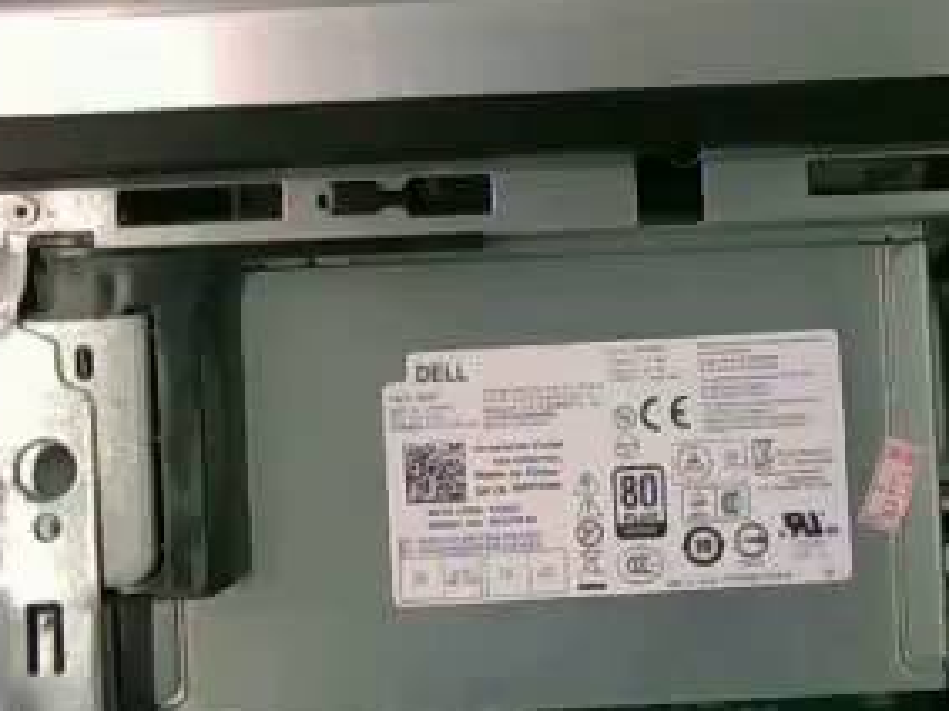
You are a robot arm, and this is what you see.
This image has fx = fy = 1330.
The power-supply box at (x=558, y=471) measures 7.6 cm across.
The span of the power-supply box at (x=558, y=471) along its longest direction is 11.5 cm.
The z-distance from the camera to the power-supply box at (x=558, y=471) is 22.2 cm.
